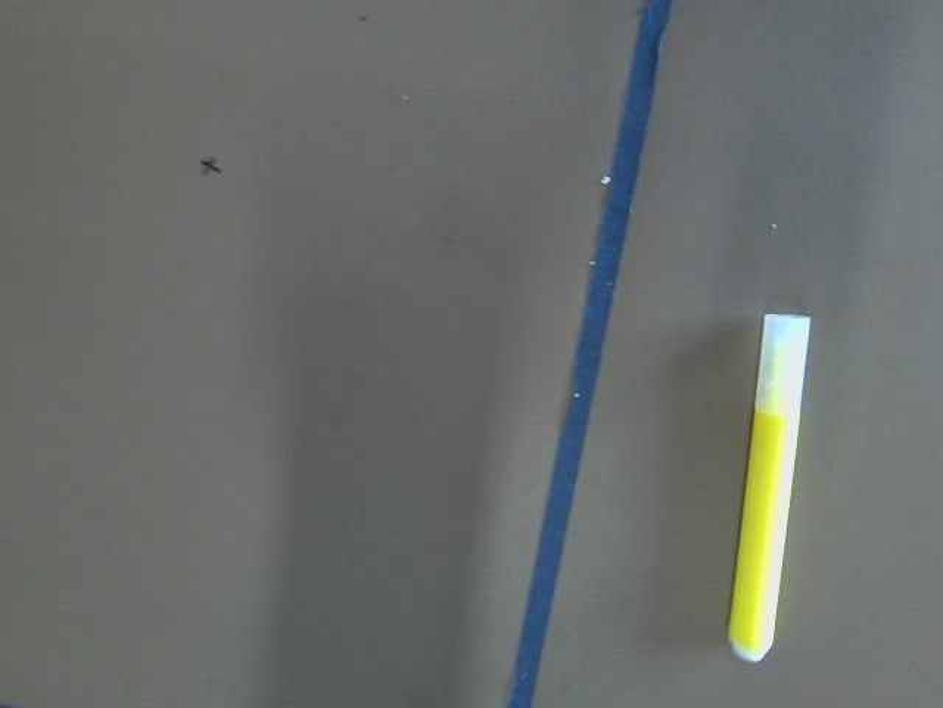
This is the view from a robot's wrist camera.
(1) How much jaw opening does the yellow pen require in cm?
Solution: 1.7 centimeters
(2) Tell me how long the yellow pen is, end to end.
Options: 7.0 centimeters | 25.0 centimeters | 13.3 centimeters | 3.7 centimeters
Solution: 13.3 centimeters
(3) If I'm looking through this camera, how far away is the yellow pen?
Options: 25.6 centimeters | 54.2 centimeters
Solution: 25.6 centimeters
